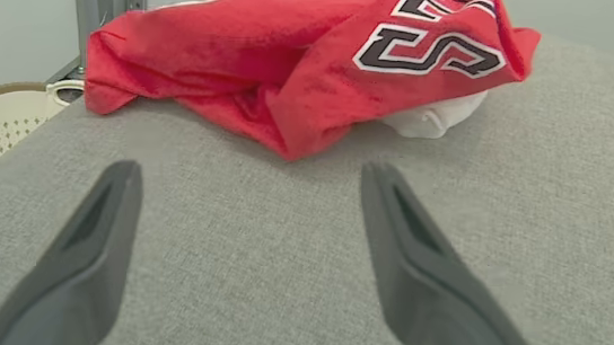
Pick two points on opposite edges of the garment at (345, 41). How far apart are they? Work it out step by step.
Actual size ≈ 23.1 cm
Endpoints: (85, 83), (509, 16)
Size in the image = sqrt((509 - 85)^2 + (83 - 16)^2) = 429 px
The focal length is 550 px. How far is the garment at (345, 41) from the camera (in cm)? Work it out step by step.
Depth = focal length * actual size / size in the image = 550 * 23.1 / 429 = 29.6 cm
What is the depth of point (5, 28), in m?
0.735
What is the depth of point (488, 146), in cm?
32.5
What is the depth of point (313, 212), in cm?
27.3
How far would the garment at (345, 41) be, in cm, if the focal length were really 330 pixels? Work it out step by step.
Depth = focal length * actual size / size in the image = 330 * 23.1 / 429 = 17.8 cm
